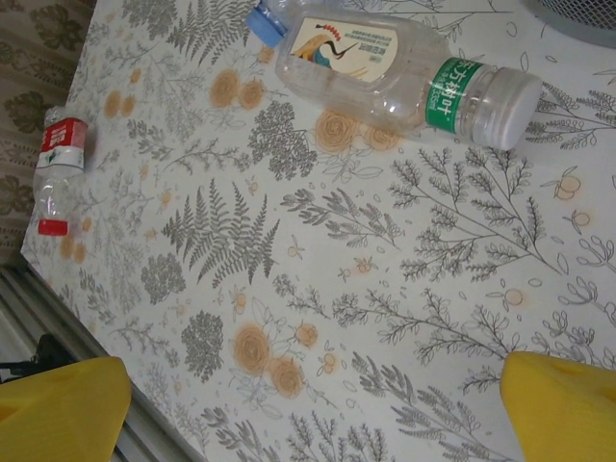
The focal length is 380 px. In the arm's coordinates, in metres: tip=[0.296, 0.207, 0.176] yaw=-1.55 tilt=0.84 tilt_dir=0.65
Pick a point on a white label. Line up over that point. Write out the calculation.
White label: at (360, 52)
Where the gripper would land: (460, 334)
Gap right in the image ≈ -0.028 m
Gap up in the image ≈ 0.165 m
Image right, in the arm's axes = (cos(yaw), sin(yaw)) = (cos(-1.55), sin(-1.55)) = (0.021, -1.000)
Image up, in the arm's axes = (-sin(yaw), cos(yaw)) = (1.000, 0.021)
Move = gap right × image right + gap up × image up = -0.028 × (0.021, -1.000) + 0.165 × (1.000, 0.021) = (0.164, 0.031) m
New position = tip + move = (0.296, 0.207) + (0.164, 0.031) = (0.460, 0.238) m
Distance to move = √(0.164² + 0.031²) = 0.167 m
Already lined up (within 0.02 m)? 0.167 ≥ 0.02, so no
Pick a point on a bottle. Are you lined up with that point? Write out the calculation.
Bottle: at (381, 69)
Where the gripper would land: (460, 334)
Gap right in the image ≈ -0.016 m
Gap up in the image ≈ 0.148 m
Image right, in the arm's axes = (cos(yaw), sin(yaw)) = (cos(-1.55), sin(-1.55)) = (0.021, -1.000)
Image up, in the arm's axes = (-sin(yaw), cos(yaw)) = (1.000, 0.021)
Move = gap right × image right + gap up × image up = -0.016 × (0.021, -1.000) + 0.148 × (1.000, 0.021) = (0.148, 0.019) m
New position = tip + move = (0.296, 0.207) + (0.148, 0.019) = (0.444, 0.226) m
Distance to move = √(0.148² + 0.019²) = 0.149 m
Lined up (within 0.02 m)? 0.149 ≥ 0.02, so no
